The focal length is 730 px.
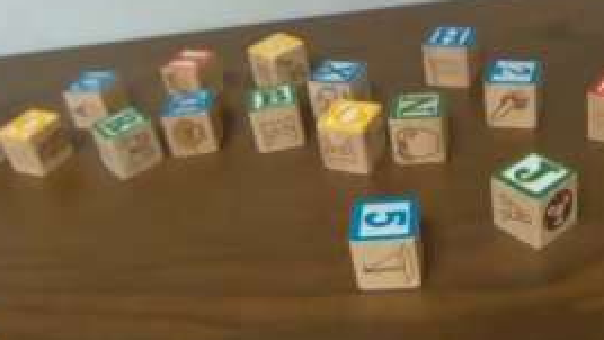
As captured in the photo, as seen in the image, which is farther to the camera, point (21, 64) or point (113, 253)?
point (21, 64)

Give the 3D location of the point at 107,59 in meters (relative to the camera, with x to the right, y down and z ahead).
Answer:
(-0.163, -0.094, 0.628)

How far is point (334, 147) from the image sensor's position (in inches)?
16.47

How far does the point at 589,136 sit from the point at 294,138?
17.4cm

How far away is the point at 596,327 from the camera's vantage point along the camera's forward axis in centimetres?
29.7

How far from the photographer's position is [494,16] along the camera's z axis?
55.1 centimetres

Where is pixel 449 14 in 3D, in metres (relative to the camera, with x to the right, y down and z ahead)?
(0.118, -0.124, 0.569)

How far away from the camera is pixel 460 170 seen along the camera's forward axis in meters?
0.40

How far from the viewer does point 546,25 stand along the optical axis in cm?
52.4

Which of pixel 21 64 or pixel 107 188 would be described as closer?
pixel 107 188

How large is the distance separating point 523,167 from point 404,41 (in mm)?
227

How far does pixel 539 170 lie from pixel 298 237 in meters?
0.13

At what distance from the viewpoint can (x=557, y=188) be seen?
0.33 m

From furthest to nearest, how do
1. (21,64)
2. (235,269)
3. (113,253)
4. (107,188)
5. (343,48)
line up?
(21,64)
(343,48)
(107,188)
(113,253)
(235,269)

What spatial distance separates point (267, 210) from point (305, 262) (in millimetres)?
52

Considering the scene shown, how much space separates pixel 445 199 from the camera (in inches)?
15.09

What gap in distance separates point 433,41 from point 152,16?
276 millimetres

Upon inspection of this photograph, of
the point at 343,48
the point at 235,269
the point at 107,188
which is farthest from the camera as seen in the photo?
the point at 343,48

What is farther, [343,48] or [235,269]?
[343,48]

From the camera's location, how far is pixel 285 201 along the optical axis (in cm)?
41.2

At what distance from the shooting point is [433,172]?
0.41m

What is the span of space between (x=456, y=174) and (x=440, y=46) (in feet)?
0.34

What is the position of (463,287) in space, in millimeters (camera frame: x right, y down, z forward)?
(74, 53, 331)
